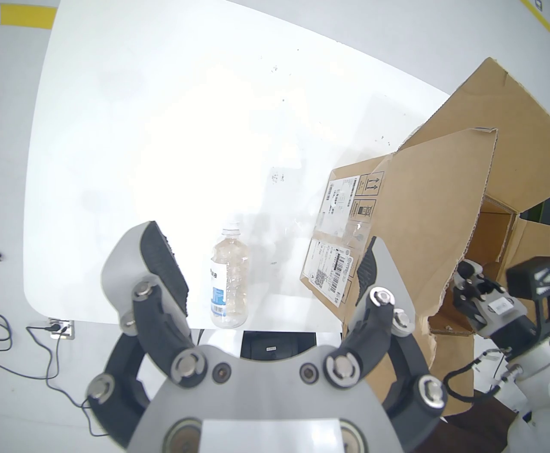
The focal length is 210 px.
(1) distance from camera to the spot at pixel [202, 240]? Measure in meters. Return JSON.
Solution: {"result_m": 0.378}
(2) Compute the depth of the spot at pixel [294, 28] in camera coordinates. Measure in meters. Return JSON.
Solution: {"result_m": 0.359}
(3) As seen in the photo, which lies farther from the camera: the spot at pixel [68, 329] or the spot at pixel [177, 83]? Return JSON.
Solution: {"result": "spot at pixel [68, 329]"}
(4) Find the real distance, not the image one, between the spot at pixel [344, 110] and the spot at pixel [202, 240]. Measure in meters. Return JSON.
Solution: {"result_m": 0.380}
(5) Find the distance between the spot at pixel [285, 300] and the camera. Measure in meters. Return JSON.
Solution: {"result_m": 0.432}
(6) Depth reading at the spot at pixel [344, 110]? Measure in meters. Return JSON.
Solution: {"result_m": 0.402}
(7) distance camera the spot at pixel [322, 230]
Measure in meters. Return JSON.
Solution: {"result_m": 0.387}
